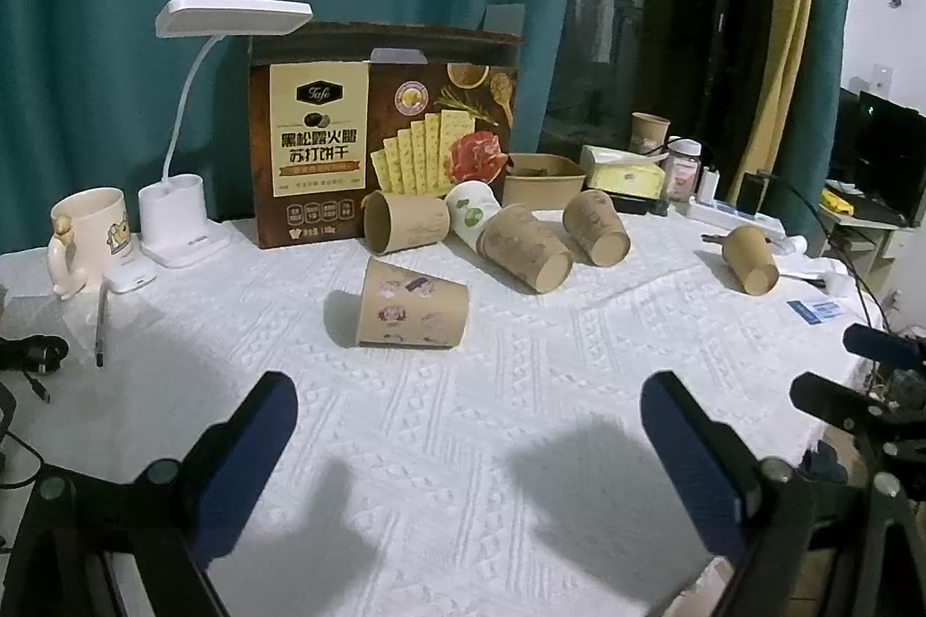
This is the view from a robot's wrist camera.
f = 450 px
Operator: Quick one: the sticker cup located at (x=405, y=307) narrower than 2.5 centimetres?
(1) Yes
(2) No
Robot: (2)
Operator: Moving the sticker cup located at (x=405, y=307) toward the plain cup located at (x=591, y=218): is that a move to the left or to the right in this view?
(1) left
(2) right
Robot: (2)
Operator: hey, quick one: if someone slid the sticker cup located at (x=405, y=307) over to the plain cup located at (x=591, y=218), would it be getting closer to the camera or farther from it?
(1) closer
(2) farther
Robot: (2)
